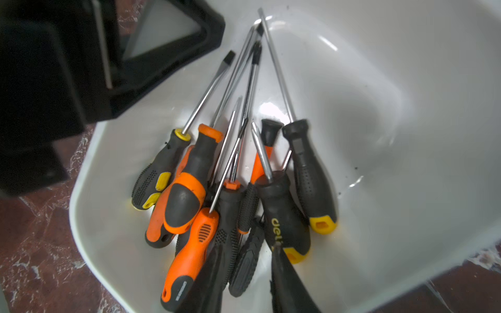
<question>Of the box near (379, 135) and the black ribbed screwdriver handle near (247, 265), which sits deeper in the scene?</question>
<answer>black ribbed screwdriver handle</answer>
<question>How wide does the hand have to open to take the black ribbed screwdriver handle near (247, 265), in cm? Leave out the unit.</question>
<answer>1.7</answer>
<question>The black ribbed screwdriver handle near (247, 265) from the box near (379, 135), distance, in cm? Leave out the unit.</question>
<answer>13.9</answer>
